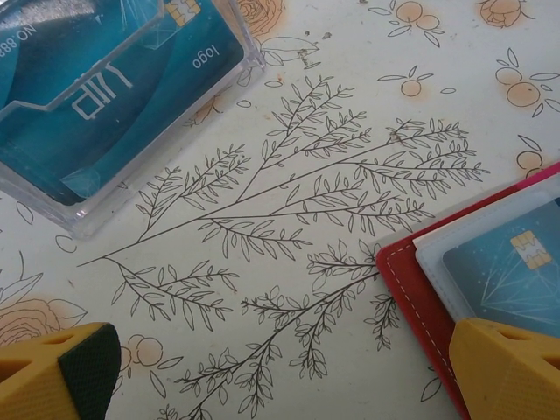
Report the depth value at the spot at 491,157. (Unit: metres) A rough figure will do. 0.13 m
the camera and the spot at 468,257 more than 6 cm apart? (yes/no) yes
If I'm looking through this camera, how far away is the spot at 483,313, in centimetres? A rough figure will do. 10 cm
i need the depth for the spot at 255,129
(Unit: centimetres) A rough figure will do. 14 cm
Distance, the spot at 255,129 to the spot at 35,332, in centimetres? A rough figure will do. 11 cm
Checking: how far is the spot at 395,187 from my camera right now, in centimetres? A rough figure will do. 13 cm
